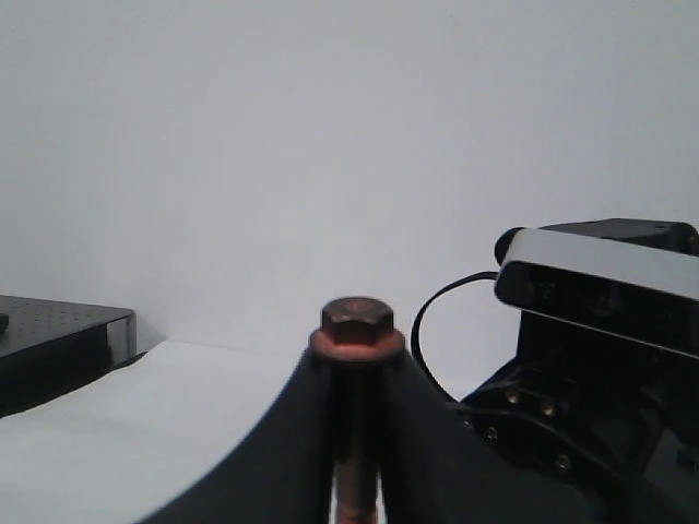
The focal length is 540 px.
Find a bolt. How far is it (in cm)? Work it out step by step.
Position in the image: (355, 329)
Endpoints: (321, 321), (393, 321)
Apparent span = 393 - 321 = 72 px
Physical span ~ 1.5 cm
Distance = focal length * physical span / apparent span = 540 * 1.5 / 72 = 11.2 cm
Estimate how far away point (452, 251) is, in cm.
73.2
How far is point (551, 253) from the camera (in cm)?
19.3
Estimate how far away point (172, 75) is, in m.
0.811
